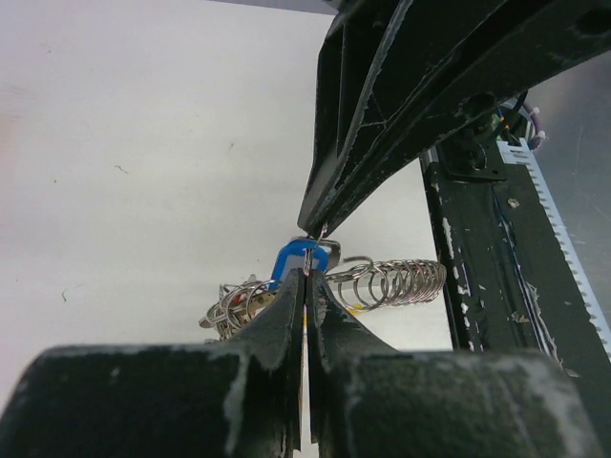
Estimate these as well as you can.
**Compare the depth of the point at <249, 31> and the point at <368, 77>; which is closer to the camera?**
The closer one is the point at <368, 77>.

**Let me know the depth of the point at <229, 218>.**
Around 0.341 m.

**Tell me the depth offset from the point at <569, 22> to the point at <292, 231>.**
Roughly 0.259 m.

